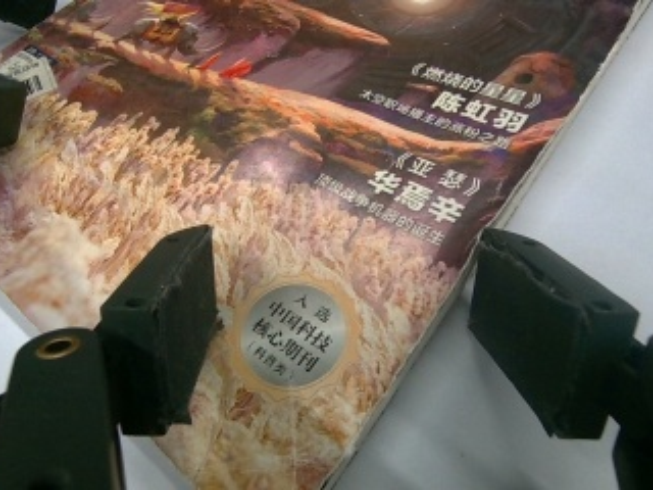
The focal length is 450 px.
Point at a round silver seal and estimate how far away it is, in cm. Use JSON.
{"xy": [294, 329], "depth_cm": 9.8}
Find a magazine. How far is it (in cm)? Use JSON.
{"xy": [335, 127], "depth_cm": 12.7}
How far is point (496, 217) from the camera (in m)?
0.105
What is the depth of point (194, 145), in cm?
13.1
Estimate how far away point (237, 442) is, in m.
0.088
